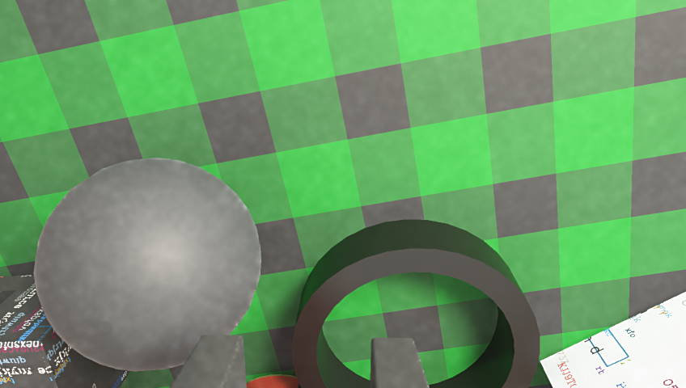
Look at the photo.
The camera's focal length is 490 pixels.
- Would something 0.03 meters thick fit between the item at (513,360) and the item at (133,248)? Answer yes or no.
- No.
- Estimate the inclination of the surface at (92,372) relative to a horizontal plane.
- Approximately 90°.
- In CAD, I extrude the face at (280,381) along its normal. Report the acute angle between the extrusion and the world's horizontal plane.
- Approximately 0°.
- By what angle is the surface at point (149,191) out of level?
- Approximately 64°.
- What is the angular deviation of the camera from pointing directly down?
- Approximately 22°.
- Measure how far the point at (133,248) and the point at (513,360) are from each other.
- Approximately 0.14 meters.
